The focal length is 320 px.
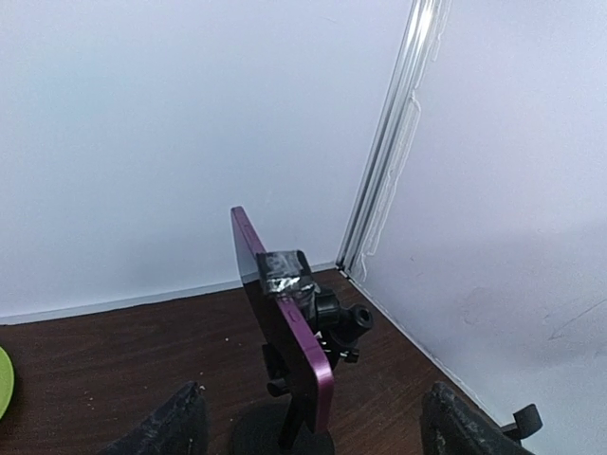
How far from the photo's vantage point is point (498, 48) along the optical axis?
36.6 centimetres

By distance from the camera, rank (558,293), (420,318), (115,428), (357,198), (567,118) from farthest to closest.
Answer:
(357,198) → (420,318) → (558,293) → (567,118) → (115,428)

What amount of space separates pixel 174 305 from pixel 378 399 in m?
0.321

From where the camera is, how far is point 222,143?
408 millimetres

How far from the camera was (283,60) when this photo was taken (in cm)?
39.1

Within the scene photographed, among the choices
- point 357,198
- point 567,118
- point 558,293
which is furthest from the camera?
point 357,198

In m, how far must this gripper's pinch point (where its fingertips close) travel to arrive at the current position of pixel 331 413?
0.301

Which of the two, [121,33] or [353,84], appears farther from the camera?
[353,84]

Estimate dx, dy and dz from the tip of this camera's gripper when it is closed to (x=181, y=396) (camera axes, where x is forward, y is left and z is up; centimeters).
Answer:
(-1.4, 3.9, 0.7)

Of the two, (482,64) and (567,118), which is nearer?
(567,118)

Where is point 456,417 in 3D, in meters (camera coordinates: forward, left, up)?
(0.068, -0.038, -0.047)

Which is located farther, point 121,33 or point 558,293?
point 558,293

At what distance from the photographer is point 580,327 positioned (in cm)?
31.9

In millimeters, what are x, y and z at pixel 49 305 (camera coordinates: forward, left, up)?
(352, 384, -100)

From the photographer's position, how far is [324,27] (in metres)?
0.394

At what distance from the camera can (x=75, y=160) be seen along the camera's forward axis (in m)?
0.303

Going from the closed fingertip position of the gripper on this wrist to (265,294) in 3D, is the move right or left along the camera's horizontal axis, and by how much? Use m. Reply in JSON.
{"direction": "left", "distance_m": 0.023}

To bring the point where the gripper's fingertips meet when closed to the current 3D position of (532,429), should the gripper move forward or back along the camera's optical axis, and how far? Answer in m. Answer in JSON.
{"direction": "forward", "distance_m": 0.080}

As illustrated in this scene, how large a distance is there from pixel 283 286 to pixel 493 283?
41.1cm

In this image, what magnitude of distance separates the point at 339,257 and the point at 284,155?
0.906ft

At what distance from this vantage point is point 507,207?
40.3 centimetres

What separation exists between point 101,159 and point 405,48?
50.6 cm

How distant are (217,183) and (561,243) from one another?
48.7cm

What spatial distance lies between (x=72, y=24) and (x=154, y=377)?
418 millimetres

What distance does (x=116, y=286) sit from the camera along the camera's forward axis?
1.350ft

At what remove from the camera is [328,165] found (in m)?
0.534

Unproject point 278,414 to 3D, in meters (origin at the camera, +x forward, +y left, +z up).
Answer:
(0.315, 0.037, -0.196)
